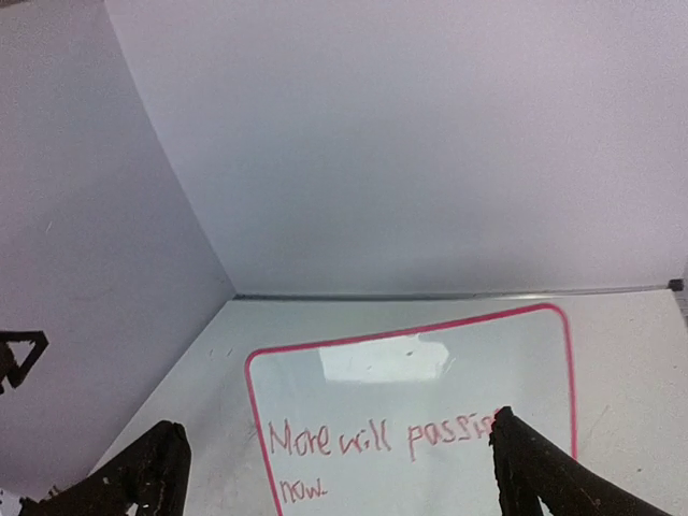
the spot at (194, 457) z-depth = 0.59m.
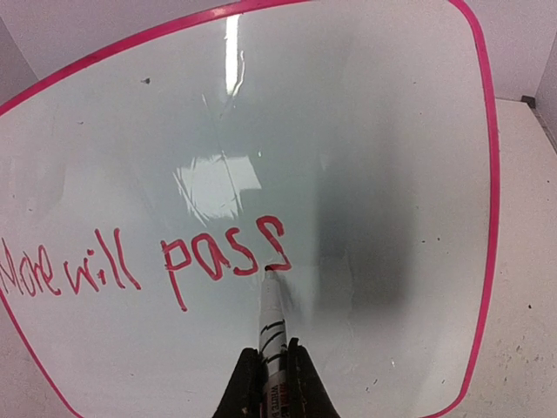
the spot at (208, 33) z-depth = 0.11m.
